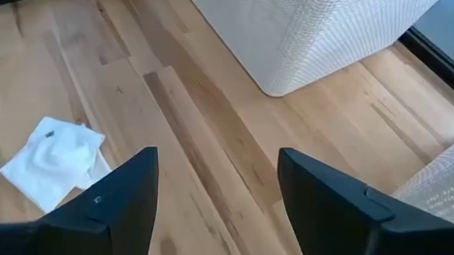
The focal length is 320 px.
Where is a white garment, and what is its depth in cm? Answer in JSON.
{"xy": [56, 157], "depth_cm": 34.5}
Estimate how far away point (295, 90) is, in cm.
44.3
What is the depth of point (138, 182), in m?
0.076
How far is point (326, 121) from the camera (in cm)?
42.0
